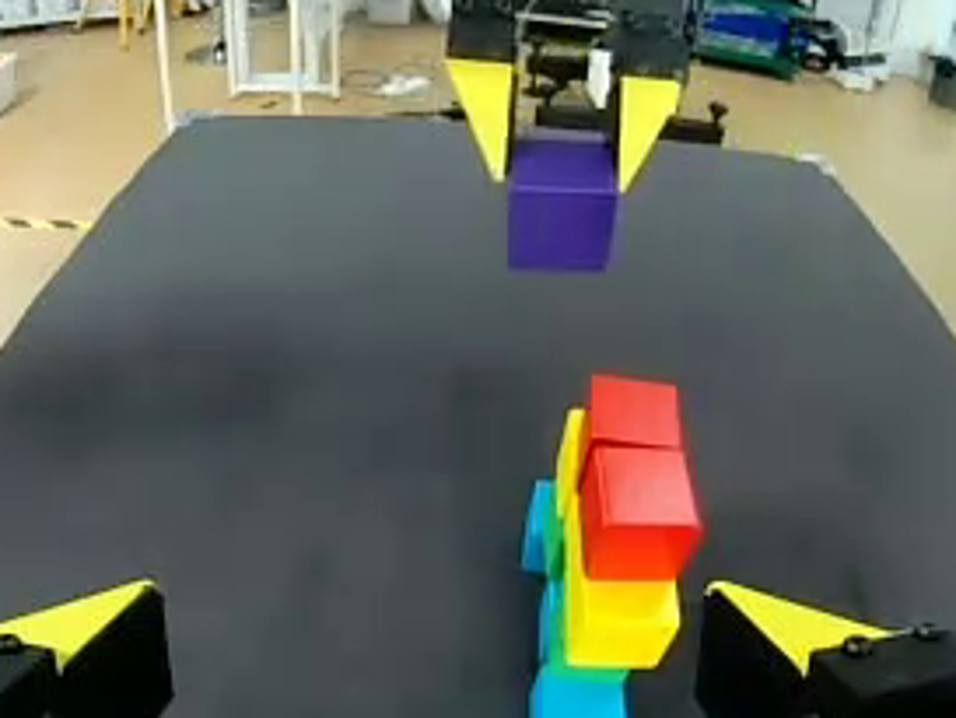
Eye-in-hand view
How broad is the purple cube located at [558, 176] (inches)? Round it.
1 in
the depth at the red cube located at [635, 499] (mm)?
207 mm
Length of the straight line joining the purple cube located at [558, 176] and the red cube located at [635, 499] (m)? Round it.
0.10 m
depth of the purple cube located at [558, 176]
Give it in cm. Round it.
21 cm
